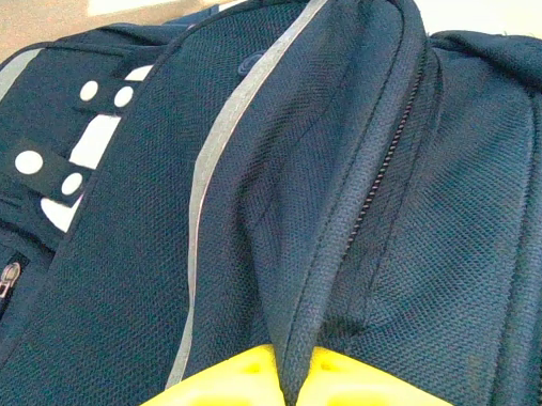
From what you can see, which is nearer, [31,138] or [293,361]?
[293,361]

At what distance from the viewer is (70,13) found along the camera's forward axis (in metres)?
0.41

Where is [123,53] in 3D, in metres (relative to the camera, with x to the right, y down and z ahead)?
(-0.119, -0.121, 0.345)

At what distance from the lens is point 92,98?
0.32 metres

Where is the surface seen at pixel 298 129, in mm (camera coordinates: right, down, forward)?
(9, -23, 130)

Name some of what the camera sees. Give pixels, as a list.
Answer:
- student bag [370, 223]

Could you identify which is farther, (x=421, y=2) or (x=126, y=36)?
(x=421, y=2)

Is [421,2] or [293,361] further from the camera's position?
[421,2]

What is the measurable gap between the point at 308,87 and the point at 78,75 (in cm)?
26.4

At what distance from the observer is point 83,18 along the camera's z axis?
0.42 meters

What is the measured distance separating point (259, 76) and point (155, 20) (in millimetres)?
389

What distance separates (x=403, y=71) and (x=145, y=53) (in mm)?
290

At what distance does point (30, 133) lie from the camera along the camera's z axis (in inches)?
12.02

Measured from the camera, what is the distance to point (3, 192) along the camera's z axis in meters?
0.29

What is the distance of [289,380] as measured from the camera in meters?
0.07

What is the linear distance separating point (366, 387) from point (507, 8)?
2.219ft

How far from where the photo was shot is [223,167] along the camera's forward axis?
5.18 inches

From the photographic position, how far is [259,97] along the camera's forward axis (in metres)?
0.13
